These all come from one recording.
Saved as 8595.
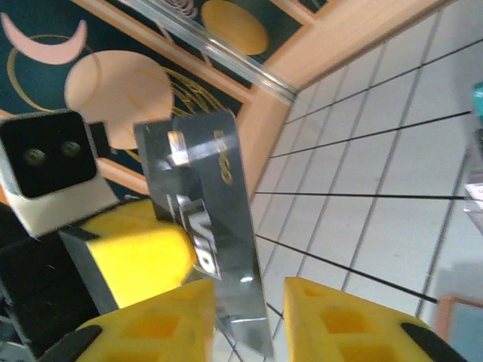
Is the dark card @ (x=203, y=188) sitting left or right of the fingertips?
left
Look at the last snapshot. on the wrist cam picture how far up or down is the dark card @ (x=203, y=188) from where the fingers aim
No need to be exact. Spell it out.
up one inch
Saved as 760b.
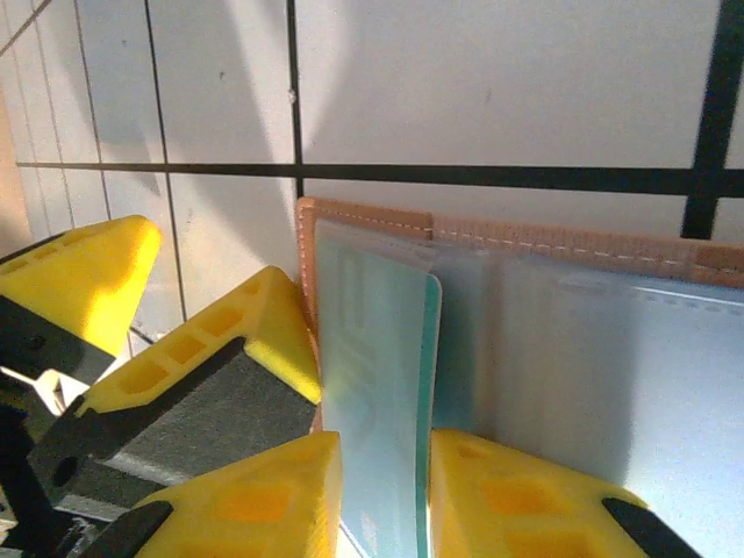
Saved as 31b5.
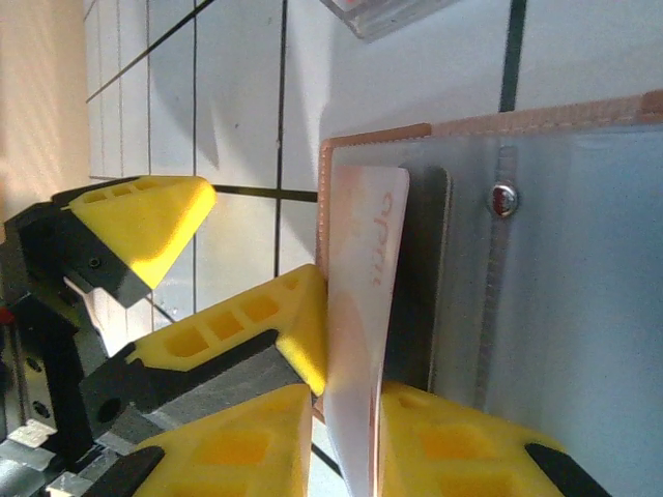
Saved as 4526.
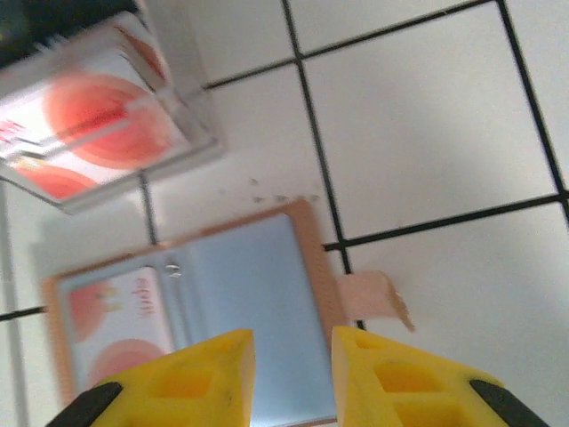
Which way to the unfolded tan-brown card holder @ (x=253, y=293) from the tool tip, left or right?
left
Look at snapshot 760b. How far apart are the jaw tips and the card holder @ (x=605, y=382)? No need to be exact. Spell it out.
two inches
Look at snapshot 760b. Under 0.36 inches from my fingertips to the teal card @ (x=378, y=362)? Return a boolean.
false
